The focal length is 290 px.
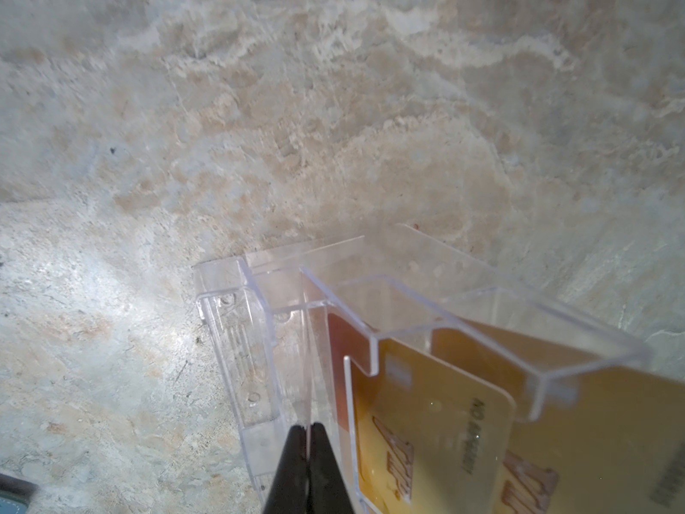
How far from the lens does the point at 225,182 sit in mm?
119

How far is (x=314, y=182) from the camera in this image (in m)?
0.132

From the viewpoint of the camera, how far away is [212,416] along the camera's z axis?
0.153 meters

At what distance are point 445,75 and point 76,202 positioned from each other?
16.1 centimetres

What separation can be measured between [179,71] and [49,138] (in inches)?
2.08

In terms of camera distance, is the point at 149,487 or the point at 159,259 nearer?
the point at 159,259

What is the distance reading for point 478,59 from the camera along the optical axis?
140 millimetres

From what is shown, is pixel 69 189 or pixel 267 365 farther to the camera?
pixel 267 365

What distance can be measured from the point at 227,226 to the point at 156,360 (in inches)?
2.96

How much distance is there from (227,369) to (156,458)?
7.2cm

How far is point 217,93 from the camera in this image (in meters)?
0.109

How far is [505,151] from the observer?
15.9 cm

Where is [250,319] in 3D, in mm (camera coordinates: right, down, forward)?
(-48, 31, 141)

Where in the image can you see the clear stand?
(233, 312)

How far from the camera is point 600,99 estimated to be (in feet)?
0.545

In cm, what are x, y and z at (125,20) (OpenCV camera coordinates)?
(-7.5, -7.6, 9.4)

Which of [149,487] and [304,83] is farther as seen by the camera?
[149,487]

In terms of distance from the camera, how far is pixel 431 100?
139mm
